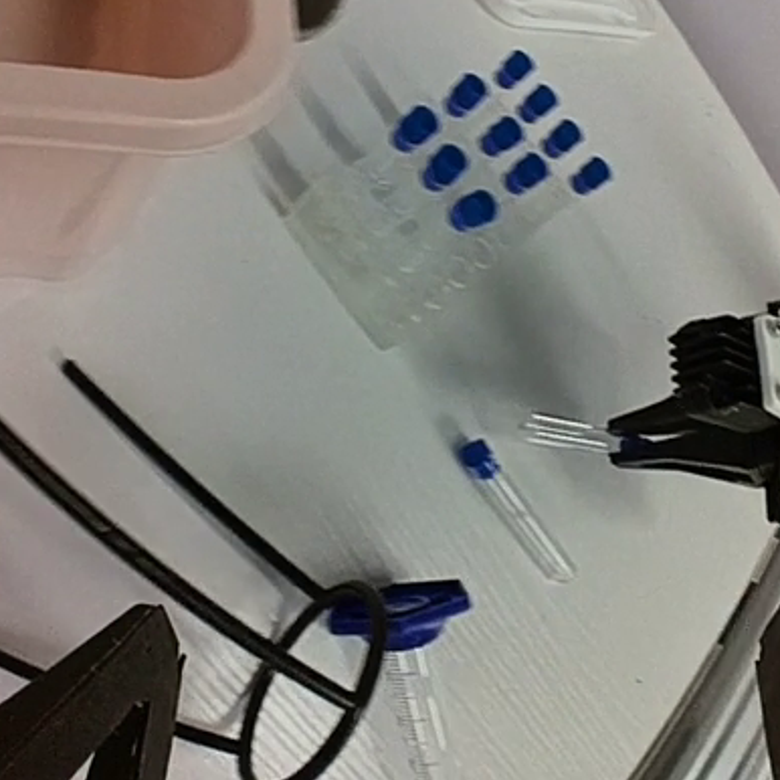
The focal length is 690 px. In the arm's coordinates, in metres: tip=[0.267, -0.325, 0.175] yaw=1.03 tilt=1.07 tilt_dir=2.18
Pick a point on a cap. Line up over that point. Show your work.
Cap: pixel (421, 605)
Spot straight below the gripper: (270, 637)
Offset right in the picture ≈ 0.078 m
Offset up in the picture ≈ 0.014 m
Picture right, in the arm's axes = (cos(yaw), sin(yaw)) = (cos(1.03), sin(1.03)) = (0.515, 0.857)
Picture up, in the arm's axes = (-sin(yaw), cos(yaw)) = (-0.857, 0.515)
Move = offset right × picture right + offset up × picture up = 0.078 × (0.515, 0.857) + 0.014 × (-0.857, 0.515) = (0.028, 0.074) m
Goal = tip + move = (0.267, -0.325) + (0.028, 0.074) = (0.295, -0.251) m
Length of the move = √(0.028² + 0.074²) = 0.079 m
Already lined up (within 0.02 m)? 0.079 ≥ 0.02, so no
